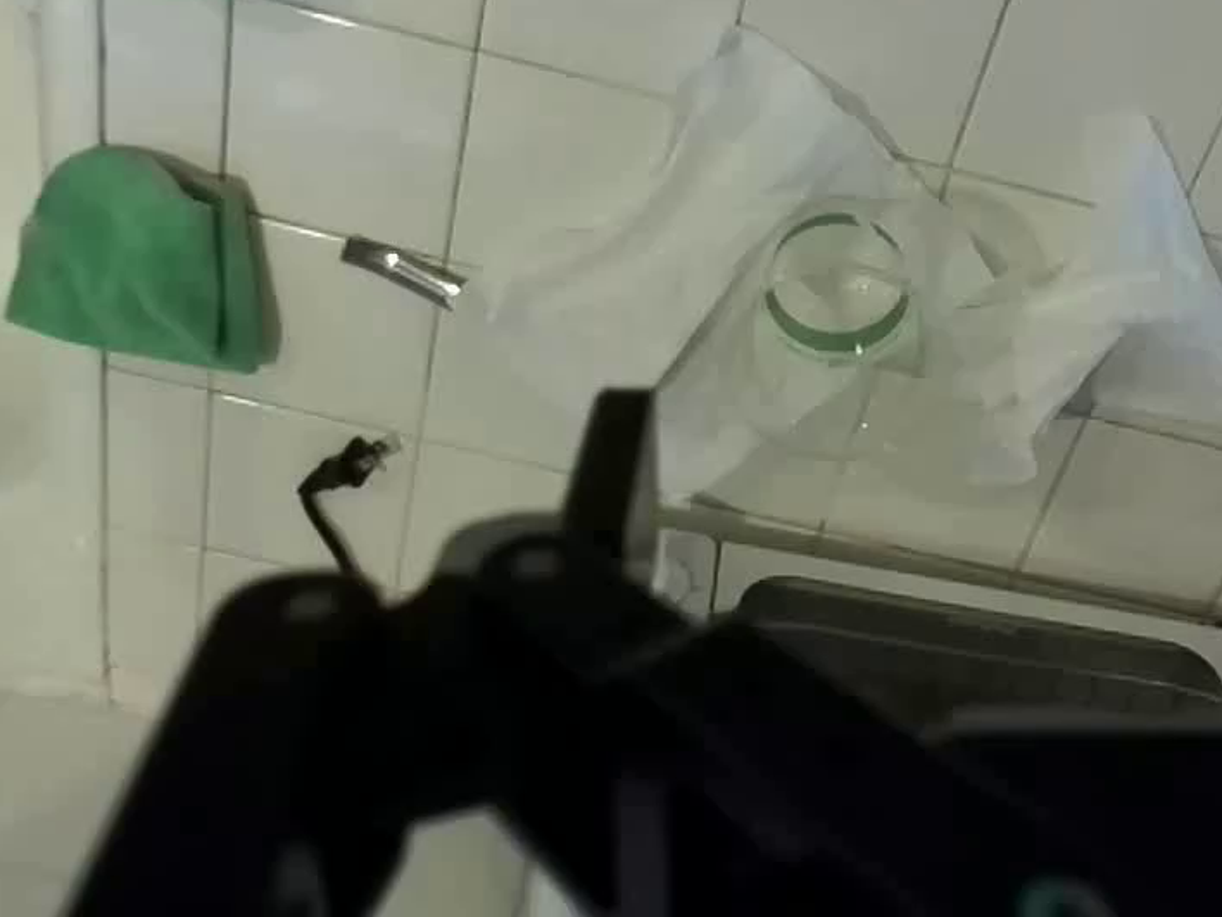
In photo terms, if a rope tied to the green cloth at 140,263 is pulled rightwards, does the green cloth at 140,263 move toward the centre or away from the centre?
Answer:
toward the centre
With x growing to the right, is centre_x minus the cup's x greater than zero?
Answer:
no
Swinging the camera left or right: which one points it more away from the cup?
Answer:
left
